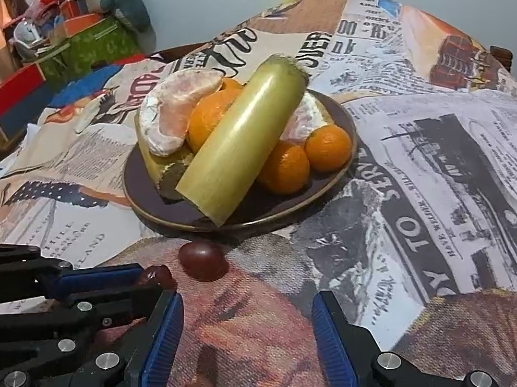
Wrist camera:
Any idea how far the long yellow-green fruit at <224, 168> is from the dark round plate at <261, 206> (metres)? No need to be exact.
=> 0.05
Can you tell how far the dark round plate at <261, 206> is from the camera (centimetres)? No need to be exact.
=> 21
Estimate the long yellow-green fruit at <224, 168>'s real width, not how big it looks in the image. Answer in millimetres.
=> 34
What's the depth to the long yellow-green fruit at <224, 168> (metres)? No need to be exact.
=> 0.17
